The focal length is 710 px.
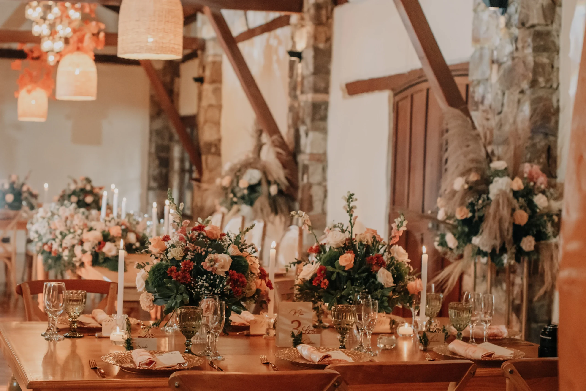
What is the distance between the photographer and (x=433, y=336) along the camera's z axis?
257 centimetres

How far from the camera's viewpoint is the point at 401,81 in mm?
5918

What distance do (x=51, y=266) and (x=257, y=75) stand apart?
3961 millimetres

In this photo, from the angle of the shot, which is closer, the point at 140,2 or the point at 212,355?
the point at 212,355

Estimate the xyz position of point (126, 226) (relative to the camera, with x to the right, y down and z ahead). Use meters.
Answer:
(-1.16, 0.21, 4.92)

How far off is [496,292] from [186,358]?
253 cm

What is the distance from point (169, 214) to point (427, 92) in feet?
10.2

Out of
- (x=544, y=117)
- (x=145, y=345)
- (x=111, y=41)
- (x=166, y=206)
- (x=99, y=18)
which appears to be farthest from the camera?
(x=99, y=18)

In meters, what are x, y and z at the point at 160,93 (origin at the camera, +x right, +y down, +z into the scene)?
(-1.87, -1.44, 9.96)

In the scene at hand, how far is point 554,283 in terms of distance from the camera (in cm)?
384

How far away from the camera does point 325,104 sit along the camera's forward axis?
6973 millimetres

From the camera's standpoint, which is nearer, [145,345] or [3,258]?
[145,345]

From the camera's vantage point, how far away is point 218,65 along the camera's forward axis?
9.61 meters

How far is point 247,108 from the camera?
28.7 feet

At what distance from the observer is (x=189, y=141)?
9883 millimetres

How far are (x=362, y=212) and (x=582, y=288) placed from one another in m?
6.17

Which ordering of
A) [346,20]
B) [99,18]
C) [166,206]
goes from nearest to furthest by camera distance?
[166,206], [346,20], [99,18]

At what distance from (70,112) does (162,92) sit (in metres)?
2.04

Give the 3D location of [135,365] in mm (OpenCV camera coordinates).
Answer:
(-458, 495, 2049)

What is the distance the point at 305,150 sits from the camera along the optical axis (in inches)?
274

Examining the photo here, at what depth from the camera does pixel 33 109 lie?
733cm

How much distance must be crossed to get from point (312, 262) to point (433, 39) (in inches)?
102

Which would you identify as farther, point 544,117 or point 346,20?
point 346,20
